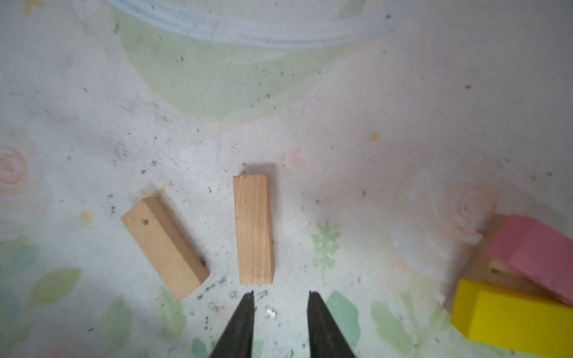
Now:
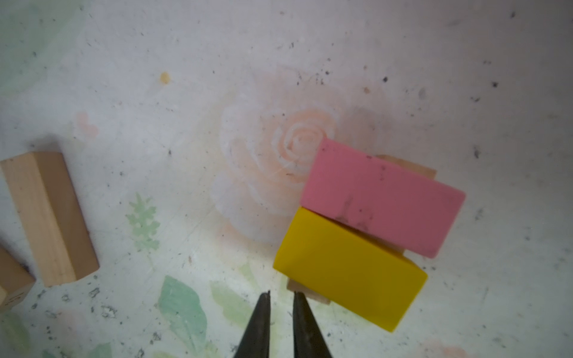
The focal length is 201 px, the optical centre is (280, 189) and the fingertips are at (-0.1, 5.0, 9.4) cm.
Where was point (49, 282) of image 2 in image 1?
[244, 280]
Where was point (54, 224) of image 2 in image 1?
[265, 234]
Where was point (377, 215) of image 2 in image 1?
[565, 280]
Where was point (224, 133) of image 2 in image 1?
[414, 187]
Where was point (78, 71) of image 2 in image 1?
[302, 116]
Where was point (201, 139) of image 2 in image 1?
[394, 187]
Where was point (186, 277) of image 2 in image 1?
[352, 295]
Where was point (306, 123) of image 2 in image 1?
[482, 193]
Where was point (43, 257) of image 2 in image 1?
[246, 259]
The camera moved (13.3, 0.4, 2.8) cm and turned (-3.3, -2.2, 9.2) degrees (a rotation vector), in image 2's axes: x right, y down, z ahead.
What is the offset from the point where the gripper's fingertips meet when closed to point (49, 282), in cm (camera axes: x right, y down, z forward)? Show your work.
In image 1: (244, 280)
Lens distortion: small
Without the rotation = (244, 280) rotated by (3.3, 2.2, -9.2) degrees = (266, 270)
Parallax in x = 266 - 49 = 217 px
Pixels from centre = 266 - 280 = -14 px
Depth = (focal length * move right - pixels from centre * move ahead) / parallax = (201 * 13.3 - (-14) * 2.8) / 217 = (2673.3 - (-39.2)) / 217 = 2712.5 / 217 = 12.5 cm
Right of the camera ~ -14.5 cm
Down from the camera ~ 5.4 cm
Offset = (right, down, depth) - fingertips = (-14.5, 5.4, 12.5) - (-0.1, 5.0, 9.4) = (-14.4, 0.4, 3.1) cm
Between the fingers? no
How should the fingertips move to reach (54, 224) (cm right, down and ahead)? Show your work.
In image 1: (265, 234)
Lens distortion: small
Without the rotation = (265, 234) rotated by (3.3, 2.2, -9.2) degrees = (279, 223)
Parallax in x = 279 - 54 = 225 px
Pixels from centre = 279 - 280 = -1 px
Depth = (focal length * move right - pixels from centre * move ahead) / parallax = (201 * 13.3 - (-1) * 2.8) / 225 = (2673.3 - (-2.8)) / 225 = 2676.1 / 225 = 11.9 cm
Right of the camera ~ -13.5 cm
Down from the camera ~ 1.9 cm
Offset = (right, down, depth) - fingertips = (-13.5, 1.9, 11.9) - (-0.1, 5.0, 9.4) = (-13.4, -3.1, 2.5) cm
Between the fingers? no
